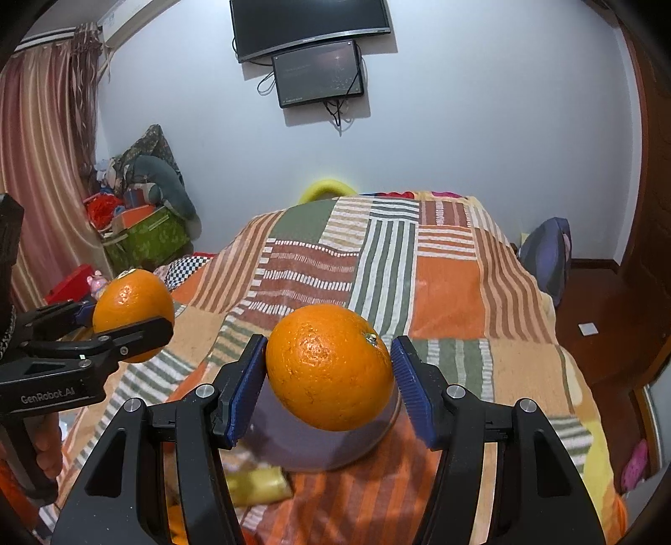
Question: Give me the depth of the surface at x=362, y=210. Give it in millimetres. Tell me briefly.
Answer: Roughly 564 mm from the viewpoint.

Question: Give me the depth of the surface at x=333, y=141. Give it in millimetres. Tell me briefly.
Answer: Roughly 1121 mm from the viewpoint.

Question: Give me the depth of the surface at x=137, y=343. Give it in millimetres. Tell me briefly.
Answer: Roughly 111 mm from the viewpoint.

Question: Give me the depth of the surface at x=132, y=271. Give it in millimetres. Tell me briefly.
Answer: Roughly 139 mm from the viewpoint.

Question: Give me the depth of the surface at x=115, y=337. Give it in millimetres. Tell me briefly.
Answer: Roughly 102 mm from the viewpoint.

Question: Give me the depth of the surface at x=231, y=484. Give it in millimetres. Tell me briefly.
Answer: Roughly 168 mm from the viewpoint.

Question: What's the range from the camera to the surface at x=194, y=307? Give it in millimetres. Tell me briefly.
Answer: Roughly 467 mm.

Question: In the actual world, the surface at x=137, y=343 is how far from the surface at x=362, y=210? Give it in millimetres. Answer in a sentence.
Answer: That's roughly 523 mm.

